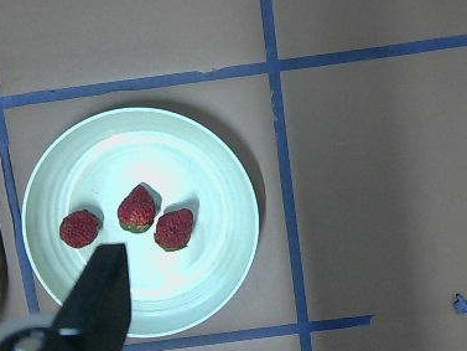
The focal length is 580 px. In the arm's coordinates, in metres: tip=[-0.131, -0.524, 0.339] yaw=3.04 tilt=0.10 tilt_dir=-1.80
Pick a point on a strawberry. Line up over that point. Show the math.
Strawberry: pixel (139, 208)
Going straight down, the gripper lands at: (278, 120)
Gap right in the picture ≈ -0.115 m
Gap up in the picture ≈ -0.068 m
Picture right, in the arm's axes = (cos(yaw), sin(yaw)) = (cos(3.04), sin(3.04)) = (-0.995, 0.101)
Picture up, in the arm's axes = (-sin(yaw), cos(yaw)) = (-0.101, -0.995)
Move = gap right × picture right + gap up × picture up = -0.115 × (-0.995, 0.101) + (-0.068) × (-0.101, -0.995) = (0.121, 0.056) m
Target = tip + move = (-0.131, -0.524) + (0.121, 0.056) = (-0.010, -0.468) m
Distance to move = √(0.121² + 0.056²) = 0.133 m
Lined up already (within 0.02 m)? 0.133 ≥ 0.02, so no
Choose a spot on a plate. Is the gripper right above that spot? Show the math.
Plate: pixel (119, 149)
Going straight down, the gripper lands at: (278, 120)
Gap right in the picture ≈ -0.134 m
Gap up in the picture ≈ -0.022 m
Picture right, in the arm's axes = (cos(yaw), sin(yaw)) = (cos(3.04), sin(3.04)) = (-0.995, 0.101)
Picture up, in the arm's axes = (-sin(yaw), cos(yaw)) = (-0.101, -0.995)
Move = gap right × picture right + gap up × picture up = -0.134 × (-0.995, 0.101) + (-0.022) × (-0.101, -0.995) = (0.136, 0.008) m
Target = tip + move = (-0.131, -0.524) + (0.136, 0.008) = (0.005, -0.516) m
Distance to move = √(0.136² + 0.008²) = 0.136 m
Lined up (within 0.02 m)? 0.136 ≥ 0.02, so no
